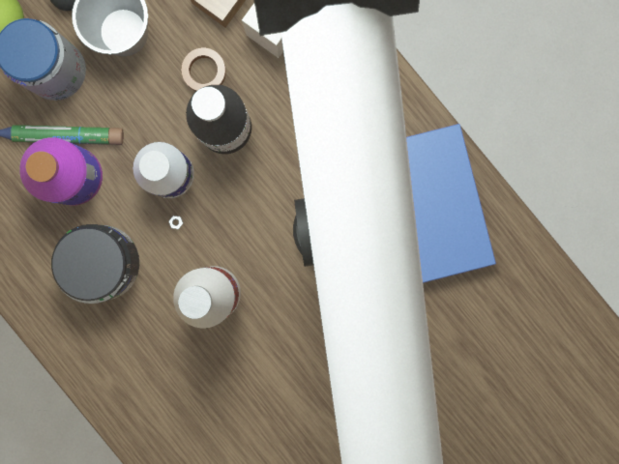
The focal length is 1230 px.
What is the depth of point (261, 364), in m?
1.374
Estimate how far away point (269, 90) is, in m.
1.378
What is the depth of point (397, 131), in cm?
56.0
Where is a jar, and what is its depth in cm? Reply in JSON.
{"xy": [41, 59], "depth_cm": 122.9}
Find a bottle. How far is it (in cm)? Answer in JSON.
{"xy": [60, 172], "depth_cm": 123.2}
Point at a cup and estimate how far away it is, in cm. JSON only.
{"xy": [111, 25], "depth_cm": 137.5}
